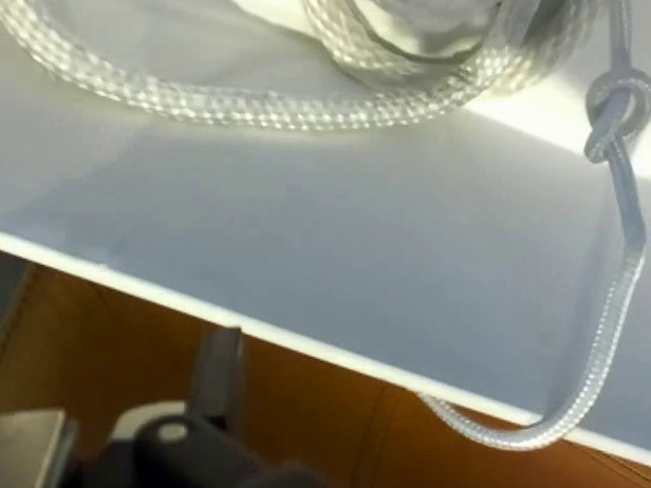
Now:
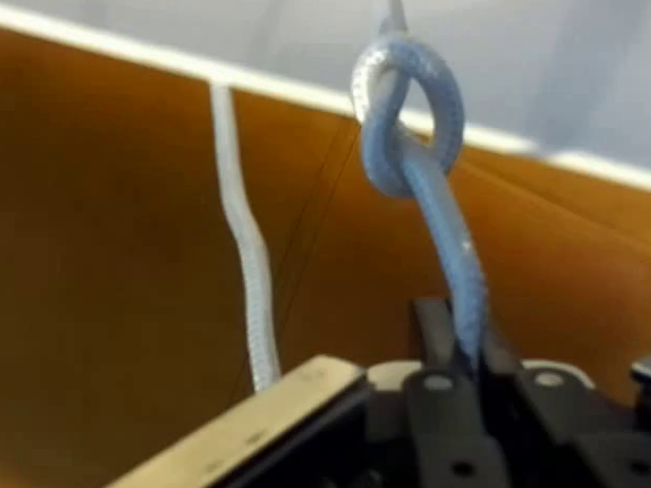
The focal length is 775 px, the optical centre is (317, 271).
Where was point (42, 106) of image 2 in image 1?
[129, 343]
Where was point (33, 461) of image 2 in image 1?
out of view
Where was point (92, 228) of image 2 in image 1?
hidden
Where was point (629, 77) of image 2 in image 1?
out of view
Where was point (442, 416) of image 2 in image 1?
on the gripper
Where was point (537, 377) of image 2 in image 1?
on the gripper
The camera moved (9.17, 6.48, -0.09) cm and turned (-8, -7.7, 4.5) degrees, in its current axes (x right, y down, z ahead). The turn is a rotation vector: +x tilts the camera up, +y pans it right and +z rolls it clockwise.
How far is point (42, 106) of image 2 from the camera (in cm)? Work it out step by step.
Match in image 1: (129, 343)
Lens distortion: small
Without the rotation = (129, 343) rotated by (8, 7.7, -4.5) degrees = (239, 244)
Parallax in x = 239 - 42 = 197 px
Pixels from centre = 239 - 317 = -78 px
Depth = (focal length · move right - pixels from centre · move ahead) / parallax = (775 · 9.17 - (-78) · (-0.09)) / 197 = (7106.75 - 7.02) / 197 = 7099.73 / 197 = 36.0 cm
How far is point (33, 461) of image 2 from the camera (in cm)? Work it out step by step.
Match in image 1: out of view, so can't triangulate
Estimated depth ≈ 30.6 cm
